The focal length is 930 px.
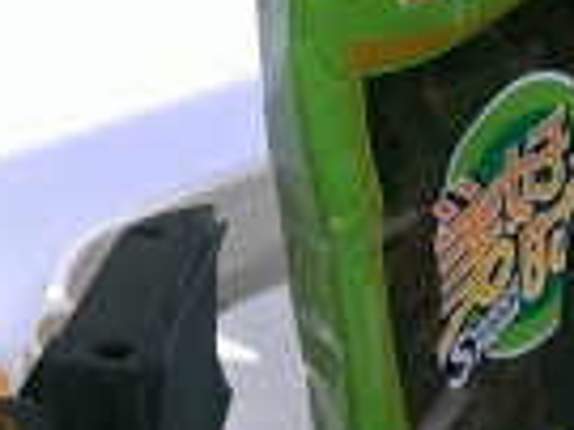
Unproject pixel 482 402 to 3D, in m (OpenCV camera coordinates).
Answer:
(0.034, 0.033, 0.158)

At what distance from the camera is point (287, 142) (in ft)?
0.428

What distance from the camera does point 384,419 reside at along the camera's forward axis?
144mm

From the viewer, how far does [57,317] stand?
7.56 inches

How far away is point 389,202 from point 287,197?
0.61 inches

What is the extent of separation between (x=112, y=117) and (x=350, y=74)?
169mm

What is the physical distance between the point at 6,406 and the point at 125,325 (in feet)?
0.042

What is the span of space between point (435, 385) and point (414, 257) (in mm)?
23

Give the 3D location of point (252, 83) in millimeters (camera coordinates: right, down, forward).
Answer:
(-11, -43, 314)

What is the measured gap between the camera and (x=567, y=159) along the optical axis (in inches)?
6.40

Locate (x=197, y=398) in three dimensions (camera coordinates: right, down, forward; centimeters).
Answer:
(-0.9, 1.9, 9.5)

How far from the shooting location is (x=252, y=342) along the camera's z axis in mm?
243

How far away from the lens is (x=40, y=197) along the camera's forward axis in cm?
25.8

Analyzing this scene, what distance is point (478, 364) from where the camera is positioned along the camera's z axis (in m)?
0.156

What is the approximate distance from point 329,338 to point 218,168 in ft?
0.500

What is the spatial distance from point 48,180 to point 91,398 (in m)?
0.193

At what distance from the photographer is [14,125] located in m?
0.273

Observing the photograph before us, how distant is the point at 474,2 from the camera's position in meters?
0.140
